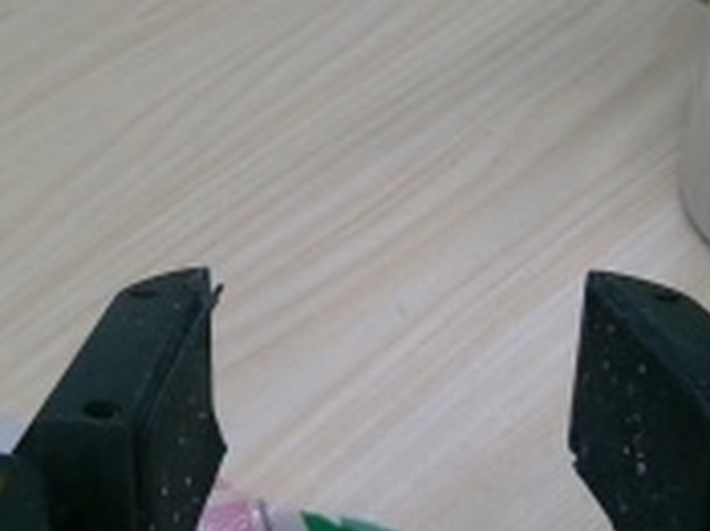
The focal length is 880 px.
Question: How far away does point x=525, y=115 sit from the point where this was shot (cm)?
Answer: 29.1 centimeters

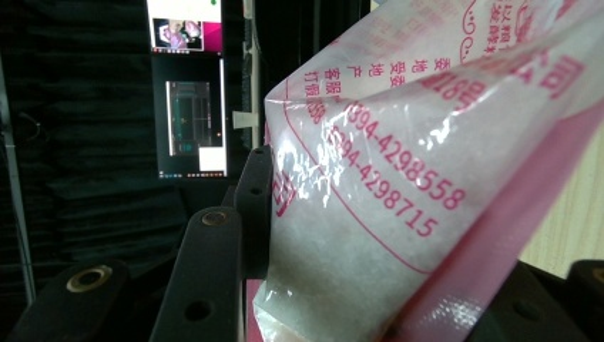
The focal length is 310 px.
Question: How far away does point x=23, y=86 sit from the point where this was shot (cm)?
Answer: 227.9 centimeters

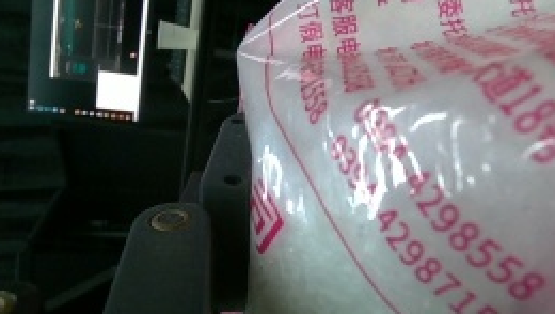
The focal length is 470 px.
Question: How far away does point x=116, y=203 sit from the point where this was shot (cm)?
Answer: 245.6 centimeters

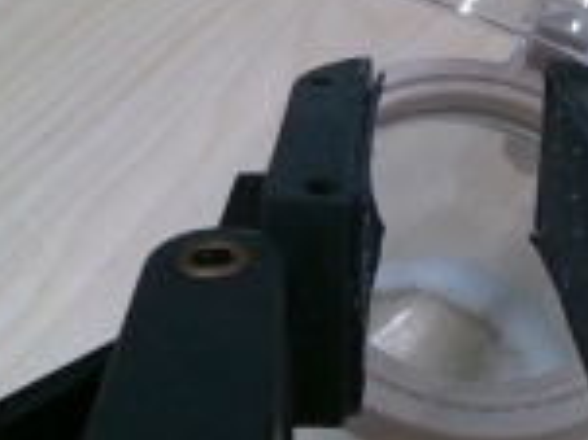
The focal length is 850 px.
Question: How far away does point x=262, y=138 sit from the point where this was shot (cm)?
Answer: 27.9 centimeters

